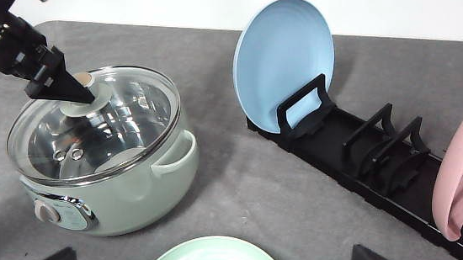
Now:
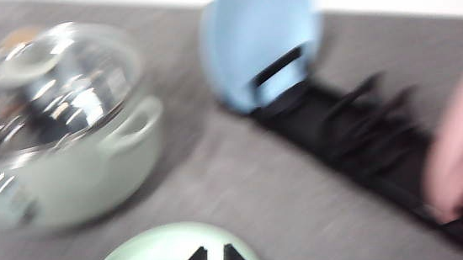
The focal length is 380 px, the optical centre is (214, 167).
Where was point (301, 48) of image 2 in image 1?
[322, 78]
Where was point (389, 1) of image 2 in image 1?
[405, 29]
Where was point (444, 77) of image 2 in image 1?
[454, 103]
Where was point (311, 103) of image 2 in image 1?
[331, 126]
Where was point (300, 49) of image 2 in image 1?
[320, 78]
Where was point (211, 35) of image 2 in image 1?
[243, 70]
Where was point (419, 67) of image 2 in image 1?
[431, 93]
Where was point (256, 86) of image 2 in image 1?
[281, 111]
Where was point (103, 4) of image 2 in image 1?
[138, 28]
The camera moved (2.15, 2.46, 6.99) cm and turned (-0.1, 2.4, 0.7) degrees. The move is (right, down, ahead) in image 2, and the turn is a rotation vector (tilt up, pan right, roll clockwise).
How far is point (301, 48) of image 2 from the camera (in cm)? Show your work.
Match in image 1: (322, 78)
Lens distortion: small
Corrected for the turn = (322, 78) rotated by (0.1, -2.4, -0.7) degrees = (304, 77)
Disparity in y = 77 - 48 = 29 px
Pixels from centre = 77 - 167 = -90 px
Depth = (focal length × move down - pixels from centre × move ahead) / disparity = (380 × 2.46 - (-90) × 6.99) / 29 = (934.8 - (-629.1)) / 29 = 1563.9 / 29 = 53.9 cm
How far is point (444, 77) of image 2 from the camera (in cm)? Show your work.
Match in image 1: (454, 103)
Lens distortion: small
Corrected for the turn = (454, 103) rotated by (0.1, -2.4, -0.7) degrees = (432, 101)
Disparity in y = 101 - 77 = 24 px
Pixels from centre = 101 - 167 = -66 px
Depth = (focal length × move down - pixels from centre × move ahead) / disparity = (380 × 2.46 - (-66) × 6.99) / 24 = (934.8 - (-461.34)) / 24 = 1396.14 / 24 = 58.2 cm
